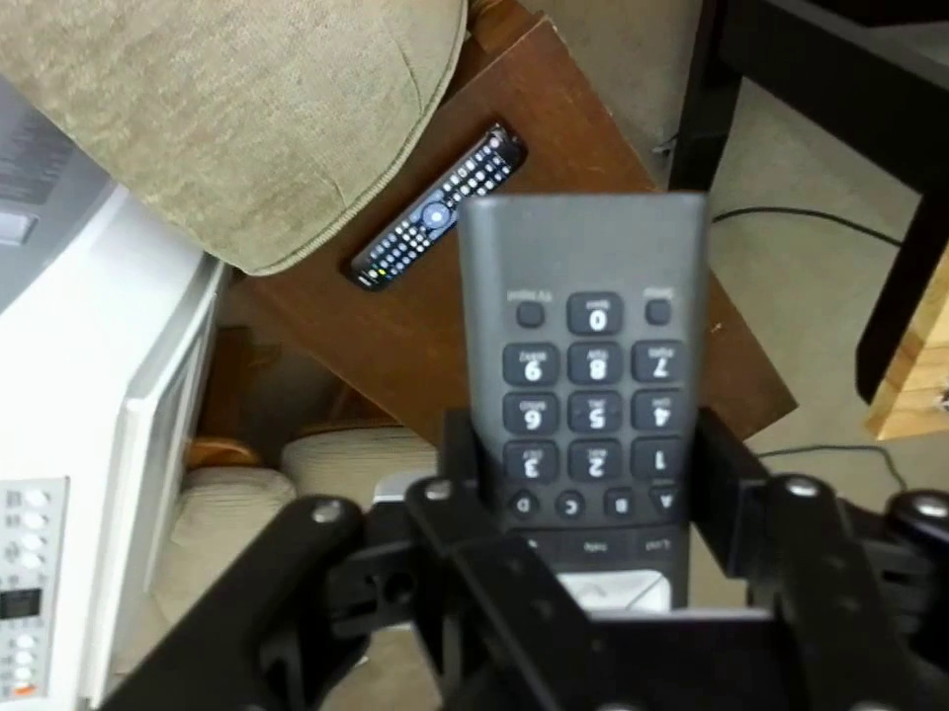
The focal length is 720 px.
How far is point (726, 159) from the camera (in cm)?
139.2
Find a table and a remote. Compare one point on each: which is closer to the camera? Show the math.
Table: pixel (581, 128), depth ≈ 67.8 cm
Remote: pixel (591, 257), depth ≈ 14.2 cm
Comparison: 14.2 < 67.8
Answer: remote
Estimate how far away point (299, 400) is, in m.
1.51
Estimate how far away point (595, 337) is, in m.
0.14
